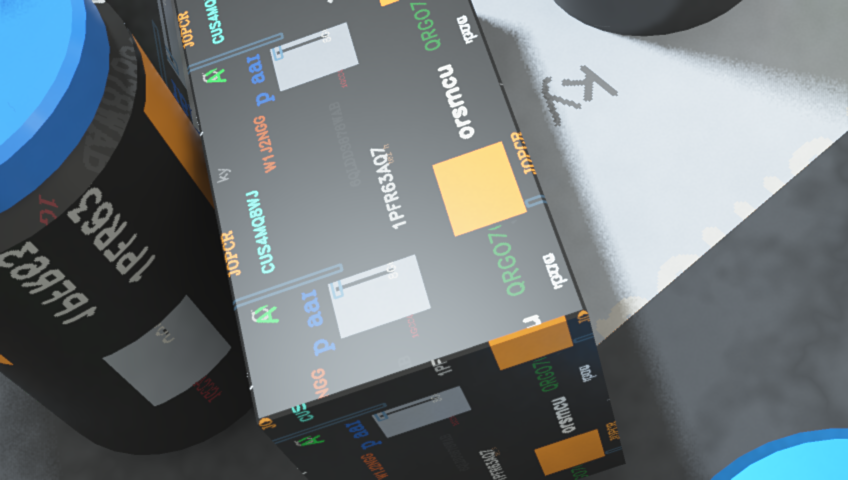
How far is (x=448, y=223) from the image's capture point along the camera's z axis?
0.262m

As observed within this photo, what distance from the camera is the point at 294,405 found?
0.818 ft

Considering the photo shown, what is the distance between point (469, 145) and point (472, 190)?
1.2cm

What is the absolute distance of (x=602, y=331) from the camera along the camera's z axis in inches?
13.45

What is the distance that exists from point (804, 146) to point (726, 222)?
0.033 m

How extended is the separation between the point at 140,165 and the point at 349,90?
5.0 cm

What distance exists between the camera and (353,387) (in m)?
0.248

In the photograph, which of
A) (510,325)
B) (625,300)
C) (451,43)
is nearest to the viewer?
(510,325)

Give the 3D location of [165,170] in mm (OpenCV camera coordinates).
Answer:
(-58, -15, 278)

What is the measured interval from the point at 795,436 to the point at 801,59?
5.25 inches

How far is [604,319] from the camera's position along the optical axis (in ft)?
1.126

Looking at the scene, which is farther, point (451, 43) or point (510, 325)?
point (451, 43)

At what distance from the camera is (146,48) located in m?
0.380

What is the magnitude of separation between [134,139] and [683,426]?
158mm

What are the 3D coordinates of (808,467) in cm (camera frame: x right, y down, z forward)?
(8.5, 5.0, 27.7)

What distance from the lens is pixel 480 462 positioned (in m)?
0.296

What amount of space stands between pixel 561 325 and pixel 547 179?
0.127m

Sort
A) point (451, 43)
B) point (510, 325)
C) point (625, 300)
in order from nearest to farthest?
point (510, 325)
point (451, 43)
point (625, 300)

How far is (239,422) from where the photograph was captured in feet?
1.158

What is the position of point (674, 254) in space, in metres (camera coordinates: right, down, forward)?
(0.070, 0.004, 0.348)

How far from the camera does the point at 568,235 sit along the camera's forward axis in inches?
14.12

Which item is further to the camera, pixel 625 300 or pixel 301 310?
pixel 625 300
